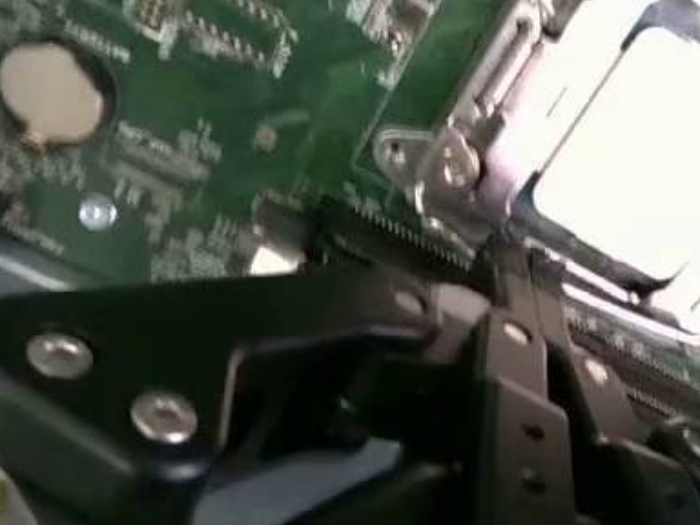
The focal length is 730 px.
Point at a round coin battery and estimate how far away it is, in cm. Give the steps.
Location: (50, 92)
Endpoints: (14, 115), (99, 60)
Apparent span = sqrt((99 - 14)^2 + (115 - 60)^2) = 101 px
Physical span: about 2.1 cm
Distance from the camera = focal length * physical span / apparent span = 730 * 2.1 / 101 = 15.2 cm
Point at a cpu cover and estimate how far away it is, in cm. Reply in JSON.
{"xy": [504, 62], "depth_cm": 14.0}
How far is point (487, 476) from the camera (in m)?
0.079
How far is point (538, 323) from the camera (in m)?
0.127
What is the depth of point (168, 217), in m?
0.165
